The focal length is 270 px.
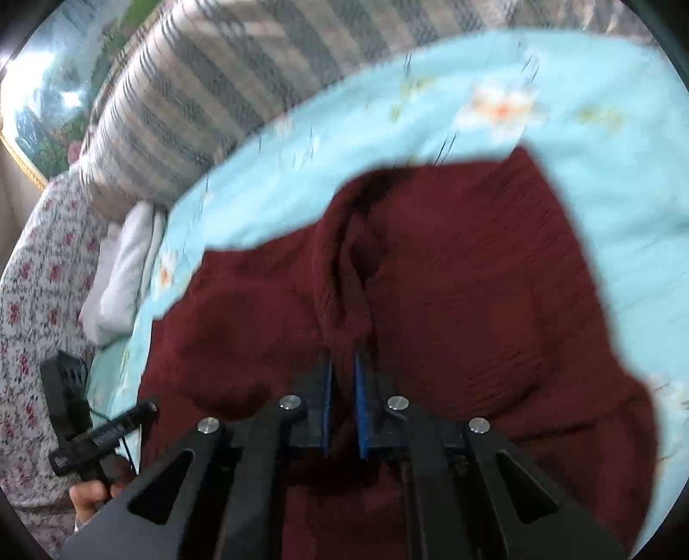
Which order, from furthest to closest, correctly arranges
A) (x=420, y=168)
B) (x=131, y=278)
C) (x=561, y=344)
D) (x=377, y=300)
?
1. (x=131, y=278)
2. (x=420, y=168)
3. (x=377, y=300)
4. (x=561, y=344)

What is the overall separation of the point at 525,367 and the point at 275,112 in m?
0.43

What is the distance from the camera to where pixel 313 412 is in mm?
79

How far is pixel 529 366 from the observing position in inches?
3.70

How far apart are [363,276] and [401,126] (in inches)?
7.16

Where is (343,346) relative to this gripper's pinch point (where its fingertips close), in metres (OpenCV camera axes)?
(-0.001, -0.007, 0.004)

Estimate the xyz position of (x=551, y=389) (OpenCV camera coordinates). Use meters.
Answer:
(0.091, 0.044, 0.084)

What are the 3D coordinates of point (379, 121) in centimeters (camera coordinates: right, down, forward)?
(4.1, -18.7, 25.6)

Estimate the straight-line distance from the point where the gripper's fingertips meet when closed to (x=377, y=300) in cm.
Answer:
4.4

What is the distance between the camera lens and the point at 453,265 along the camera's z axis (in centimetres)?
14.2

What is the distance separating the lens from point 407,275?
0.15m

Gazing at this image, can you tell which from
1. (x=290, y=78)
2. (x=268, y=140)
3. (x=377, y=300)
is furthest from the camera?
(x=268, y=140)

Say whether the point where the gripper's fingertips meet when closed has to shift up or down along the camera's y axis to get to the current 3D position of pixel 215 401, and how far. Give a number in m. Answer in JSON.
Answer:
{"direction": "down", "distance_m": 0.040}

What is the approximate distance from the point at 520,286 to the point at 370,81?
12.44 inches

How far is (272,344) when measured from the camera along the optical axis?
0.546ft

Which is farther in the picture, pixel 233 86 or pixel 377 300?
pixel 233 86

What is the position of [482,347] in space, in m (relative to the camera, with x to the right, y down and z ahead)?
(0.067, 0.028, 0.113)

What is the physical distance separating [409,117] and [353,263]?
18.9 cm

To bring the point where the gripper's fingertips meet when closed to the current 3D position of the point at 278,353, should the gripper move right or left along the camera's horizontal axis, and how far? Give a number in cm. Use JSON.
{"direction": "left", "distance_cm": 4.2}

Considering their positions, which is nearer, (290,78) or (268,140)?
(290,78)

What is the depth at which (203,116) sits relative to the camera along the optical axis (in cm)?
33.3

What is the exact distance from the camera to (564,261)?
0.10 metres

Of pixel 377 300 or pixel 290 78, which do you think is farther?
pixel 290 78

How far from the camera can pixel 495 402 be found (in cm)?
9.7

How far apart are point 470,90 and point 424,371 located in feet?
0.90

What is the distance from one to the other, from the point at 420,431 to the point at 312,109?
0.39 meters

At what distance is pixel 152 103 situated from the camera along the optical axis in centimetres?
29.1
